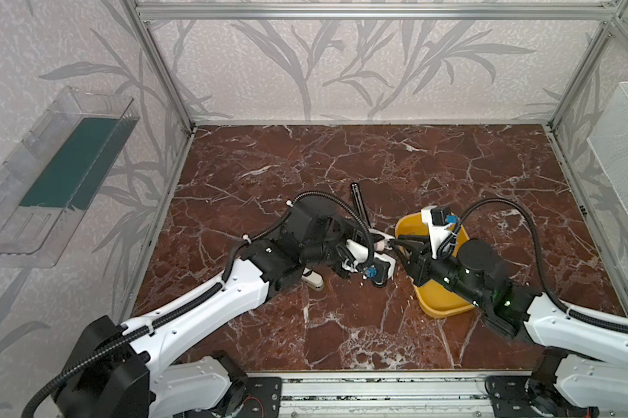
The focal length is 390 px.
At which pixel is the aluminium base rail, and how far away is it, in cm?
(250, 396), 74.7 cm
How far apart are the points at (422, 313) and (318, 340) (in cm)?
23.6
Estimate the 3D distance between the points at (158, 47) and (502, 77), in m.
0.98
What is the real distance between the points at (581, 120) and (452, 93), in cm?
39.5
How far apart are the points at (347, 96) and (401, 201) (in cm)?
37.8
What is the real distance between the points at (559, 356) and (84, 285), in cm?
94.0
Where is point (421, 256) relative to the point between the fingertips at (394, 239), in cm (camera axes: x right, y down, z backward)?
3.7, 1.0, 10.1
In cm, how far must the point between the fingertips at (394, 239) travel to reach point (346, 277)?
14.7
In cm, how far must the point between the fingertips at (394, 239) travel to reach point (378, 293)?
18.5
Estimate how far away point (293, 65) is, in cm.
111.6
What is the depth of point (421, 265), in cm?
68.9
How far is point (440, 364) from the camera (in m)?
0.80
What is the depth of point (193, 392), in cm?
57.0
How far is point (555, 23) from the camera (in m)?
1.02
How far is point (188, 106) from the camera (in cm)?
121.4
